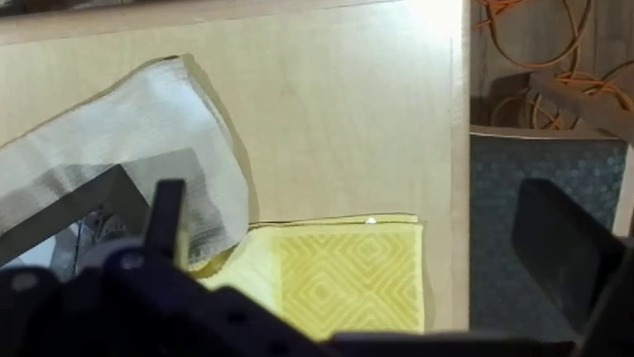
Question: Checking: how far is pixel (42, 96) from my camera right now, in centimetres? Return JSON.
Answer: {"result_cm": 59.1}

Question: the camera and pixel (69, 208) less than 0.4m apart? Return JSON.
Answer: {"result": false}

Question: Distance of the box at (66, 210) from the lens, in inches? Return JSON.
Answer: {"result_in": 22.8}

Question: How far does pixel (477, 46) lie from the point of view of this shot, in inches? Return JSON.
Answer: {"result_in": 57.6}

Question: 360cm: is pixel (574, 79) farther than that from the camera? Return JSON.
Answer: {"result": false}

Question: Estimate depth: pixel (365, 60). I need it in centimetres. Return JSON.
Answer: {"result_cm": 63.6}

